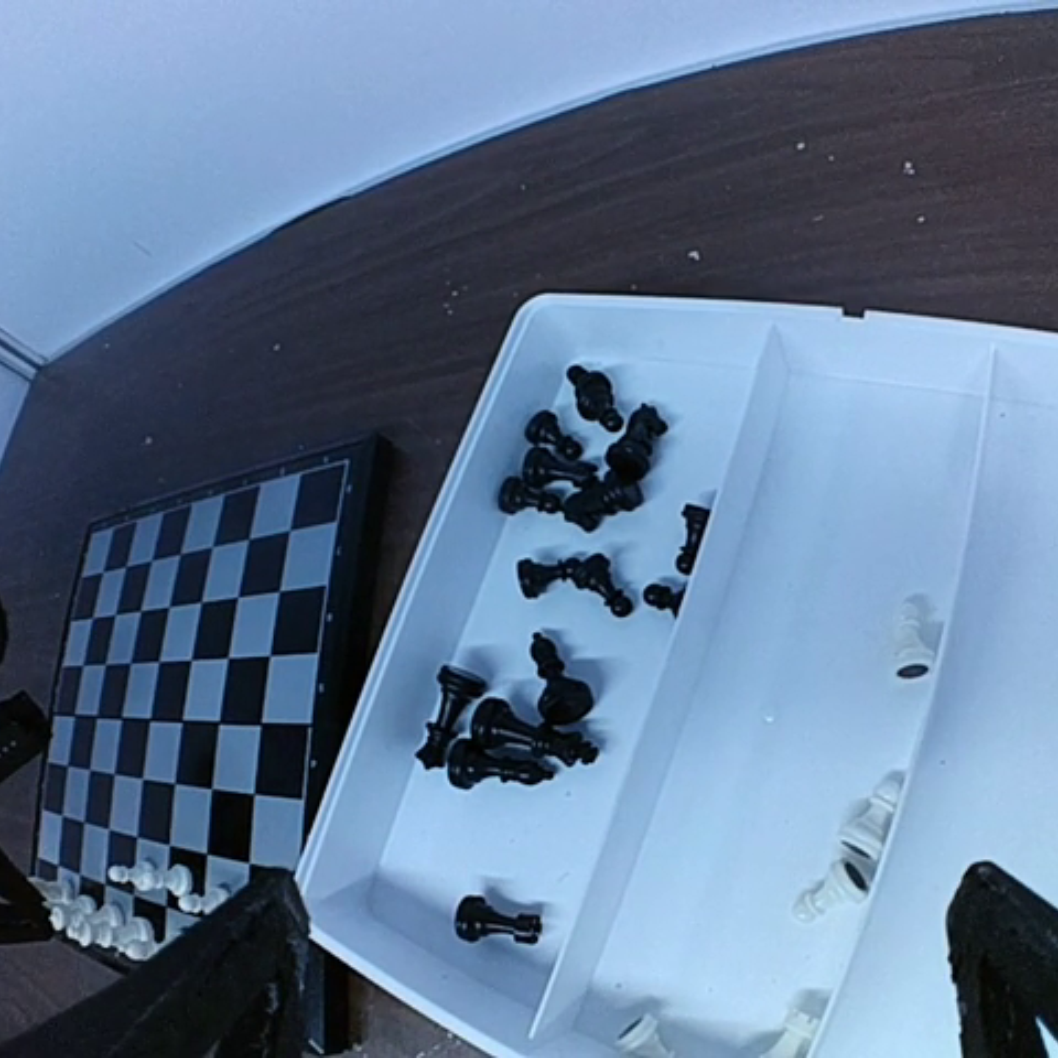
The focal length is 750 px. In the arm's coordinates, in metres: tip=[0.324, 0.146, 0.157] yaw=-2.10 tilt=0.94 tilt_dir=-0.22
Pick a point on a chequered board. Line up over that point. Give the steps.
Chequered board: at (208, 629)
Spot straight below the gripper: (808, 886)
Error right in the picture ~ -0.283 m
Error up in the picture ~ 0.115 m
Picture right, in the arm's axes = (cos(yaw), sin(yaw)) = (cos(-2.10), sin(-2.10)) = (-0.505, -0.863)
Picture up, in the arm's axes = (-sin(yaw), cos(yaw)) = (0.863, -0.505)
Move = error right * picture right + error up * picture up = -0.283 * (-0.505, -0.863) + 0.115 * (0.863, -0.505) = (0.242, 0.186) m
New position = tip + move = (0.324, 0.146) + (0.242, 0.186) = (0.566, 0.332) m
Distance to move = sqrt(0.242**2 + 0.186**2) = 0.305 m
Already lined up (within 0.02 m)? 0.305 >= 0.02, so no
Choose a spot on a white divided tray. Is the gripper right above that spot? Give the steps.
White divided tray: at (1041, 483)
Spot straight below the gripper: (808, 886)
Error right in the picture ~ 0.097 m
Error up in the picture ~ 0.122 m
Picture right, in the arm's axes = (cos(yaw), sin(yaw)) = (cos(-2.10), sin(-2.10)) = (-0.505, -0.863)
Picture up, in the arm's axes = (-sin(yaw), cos(yaw)) = (0.863, -0.505)
Move = error right * picture right + error up * picture up = 0.097 * (-0.505, -0.863) + 0.122 * (0.863, -0.505) = (0.056, -0.145) m
New position = tip + move = (0.324, 0.146) + (0.056, -0.145) = (0.380, 0.001) m
Distance to move = sqrt(0.056**2 + (-0.145)**2) = 0.155 m
Lined up (within 0.02 m)? 0.155 >= 0.02, so no
